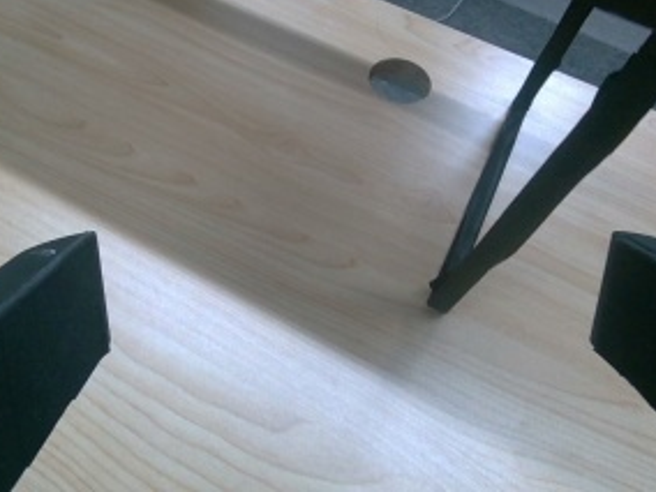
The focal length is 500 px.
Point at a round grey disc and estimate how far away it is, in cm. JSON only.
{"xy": [400, 79], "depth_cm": 38.3}
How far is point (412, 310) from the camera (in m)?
0.29
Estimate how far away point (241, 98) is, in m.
0.36
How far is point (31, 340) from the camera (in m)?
0.07
